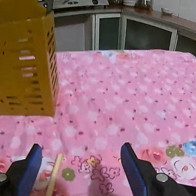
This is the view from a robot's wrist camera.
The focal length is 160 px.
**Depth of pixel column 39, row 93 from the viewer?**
19.4 centimeters from the camera.

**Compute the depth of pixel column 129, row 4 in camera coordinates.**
It's about 162.4 centimeters away.

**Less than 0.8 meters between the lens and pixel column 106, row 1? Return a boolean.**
false

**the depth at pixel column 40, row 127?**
Around 19.6 centimeters.

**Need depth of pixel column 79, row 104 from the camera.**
Close to 23.5 centimeters.

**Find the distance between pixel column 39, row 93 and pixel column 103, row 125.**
Roughly 9.0 centimeters.

